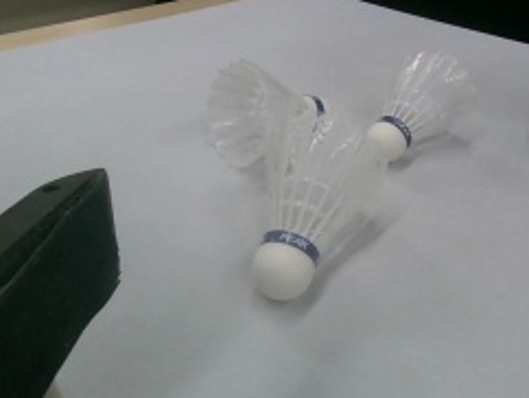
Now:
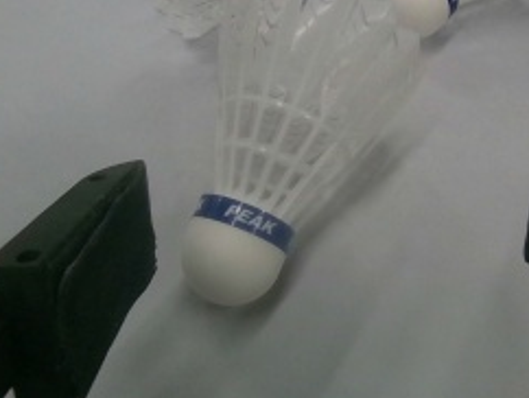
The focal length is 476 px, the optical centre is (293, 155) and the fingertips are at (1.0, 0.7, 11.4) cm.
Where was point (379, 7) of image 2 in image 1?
[355, 128]
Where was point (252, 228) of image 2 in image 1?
[296, 245]
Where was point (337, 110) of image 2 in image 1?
[338, 182]
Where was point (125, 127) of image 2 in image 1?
[205, 217]
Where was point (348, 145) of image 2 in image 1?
[347, 204]
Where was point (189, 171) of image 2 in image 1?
[249, 238]
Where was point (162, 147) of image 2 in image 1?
[229, 226]
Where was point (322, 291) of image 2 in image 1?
[342, 299]
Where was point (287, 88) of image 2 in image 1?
[309, 170]
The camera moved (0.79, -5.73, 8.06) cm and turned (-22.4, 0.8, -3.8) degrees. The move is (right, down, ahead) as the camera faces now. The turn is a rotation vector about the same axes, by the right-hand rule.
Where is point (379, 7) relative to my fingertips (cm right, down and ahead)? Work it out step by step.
In image 1: (355, 128)
Lens distortion: small
Without the rotation = (355, 128) rotated by (22.4, -0.8, 3.8) degrees = (363, -68)
Parallax in y = -68 - 7 = -75 px
Pixels from centre = -68 - 155 = -223 px
Depth = (focal length * move down - pixels from centre * move ahead) / parallax = (476 * (-5.73) - (-223) * 8.06) / (-75) = (-2727.48 - (-1797.38)) / (-75) = -930.1 / (-75) = 12.4 cm
Right of the camera = (x - centre x) * depth / focal length = (379 - 293) * 12.4 / 476 = 2.2 cm
Down from the camera = (y - centre y) * depth / focal length = (7 - 155) * 12.4 / 476 = -3.9 cm
From the fingertips = (right, down, depth) - fingertips = (2.2, -3.9, 12.4) - (1.0, 0.7, 11.4) = (1.2, -4.6, 1.0) cm
Is that point where the fingertips would close? no
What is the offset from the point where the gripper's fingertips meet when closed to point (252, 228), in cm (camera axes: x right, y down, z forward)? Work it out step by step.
In image 1: (296, 245)
Lens distortion: small
Without the rotation = (296, 245) rotated by (22.4, -0.8, 3.8) degrees = (290, 56)
Parallax in y = 56 - 228 = -172 px
Pixels from centre = 56 - 155 = -99 px
Depth = (focal length * move down - pixels from centre * move ahead) / parallax = (476 * (-5.73) - (-99) * 8.06) / (-172) = (-2727.48 - (-797.94)) / (-172) = -1929.54 / (-172) = 11.2 cm
Right of the camera = (x - centre x) * depth / focal length = (252 - 293) * 11.2 / 476 = -1.0 cm
Down from the camera = (y - centre y) * depth / focal length = (228 - 155) * 11.2 / 476 = 1.7 cm
From the fingertips = (right, down, depth) - fingertips = (-1.0, 1.7, 11.2) - (1.0, 0.7, 11.4) = (-2.0, 1.0, -0.2) cm
Is that point where the fingertips would close? yes
